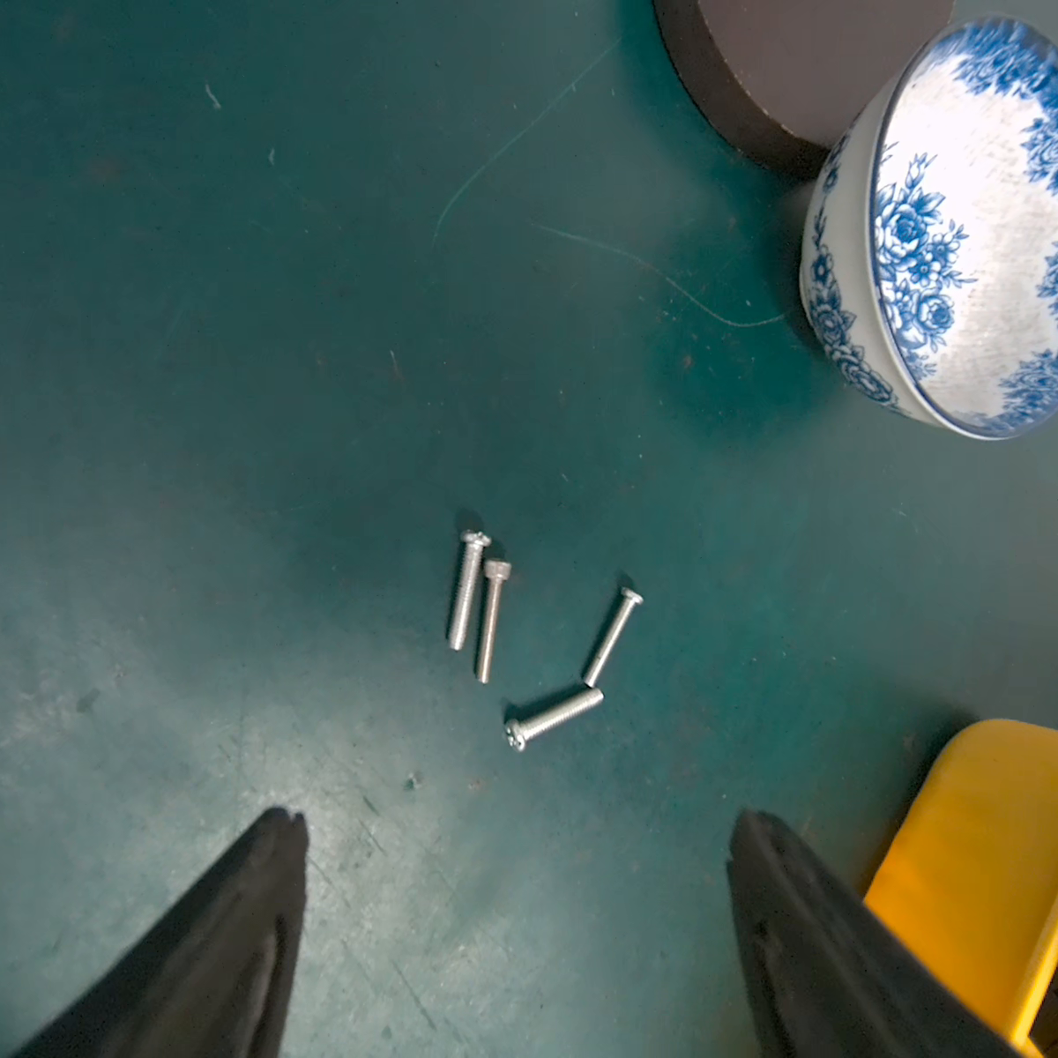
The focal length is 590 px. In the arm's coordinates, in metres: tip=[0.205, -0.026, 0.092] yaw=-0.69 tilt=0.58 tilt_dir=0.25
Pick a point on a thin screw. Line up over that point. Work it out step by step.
Thin screw: pixel (520, 729)
Where the gripper would land: (416, 694)
Offset right in the image ≈ 0.031 m
Offset up in the image ≈ -0.012 m
Image right, in the arm's axes = (cos(yaw), sin(yaw)) = (cos(-0.69), sin(-0.69)) = (0.771, -0.637)
Image up, in the arm's axes = (-sin(yaw), cos(yaw)) = (0.637, 0.771)
Move = offset right * image right + offset up * image up = 0.031 * (0.771, -0.637) + (-0.012) * (0.637, 0.771) = (0.016, -0.029) m
New position = tip + move = (0.205, -0.026) + (0.016, -0.029) = (0.221, -0.055) m
Length of the move = sqrt(0.016^2 + (-0.029)^2) = 0.033 m
Already lined up (within 0.02 m)? 0.033 >= 0.02, so no
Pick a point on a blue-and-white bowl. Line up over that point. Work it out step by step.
Blue-and-white bowl: pixel (961, 222)
Where the gripper would land: (416, 694)
Offset right in the image ≈ 0.200 m
Offset up in the image ≈ 0.151 m
Image right, in the arm's axes = (cos(yaw), sin(yaw)) = (cos(-0.69), sin(-0.69)) = (0.771, -0.637)
Image up, in the arm's axes = (-sin(yaw), cos(yaw)) = (0.637, 0.771)
Move = offset right * image right + offset up * image up = 0.200 * (0.771, -0.637) + 0.151 * (0.637, 0.771) = (0.250, -0.011) m
New position = tip + move = (0.205, -0.026) + (0.250, -0.011) = (0.455, -0.037) m
Length of the move = sqrt(0.250^2 + (-0.011)^2) = 0.250 m
Already lined up (within 0.02 m)? 0.250 >= 0.02, so no
